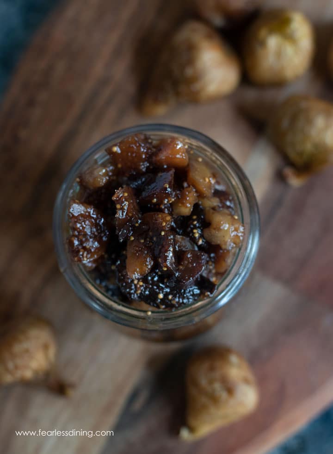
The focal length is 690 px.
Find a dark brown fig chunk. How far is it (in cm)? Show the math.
Pixel: (156, 289)
Opposite edges: (117, 280), (198, 297)
Span in pixels = √((198 - 117)² + (297 - 280)²) = 83 px
Actual span ≈ 2.8 cm
Distance = focal length × actual span / span in pixels = 690 × 2.8 / 83 = 23.3 cm
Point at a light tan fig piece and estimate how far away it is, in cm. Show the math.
Pixel: (192, 69)
Opposite edges: (141, 107), (227, 43)
Span in pixels = √((227 - 141)² + (107 - 43)²) = 107 px
Actual span ≈ 4.6 cm
Distance = focal length × actual span / span in pixels = 690 × 4.6 / 107 = 29.7 cm
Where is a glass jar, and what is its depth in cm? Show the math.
Pixel: (158, 317)
Opposite edges: (134, 333), (197, 131)
Span in pixels = √((197 - 134)² + (333 - 131)²) = 212 px
Actual span ≈ 7.8 cm
Distance = focal length × actual span / span in pixels = 690 × 7.8 / 212 = 25.4 cm
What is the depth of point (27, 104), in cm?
30.7
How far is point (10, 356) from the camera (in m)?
0.289
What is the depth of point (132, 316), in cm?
24.3
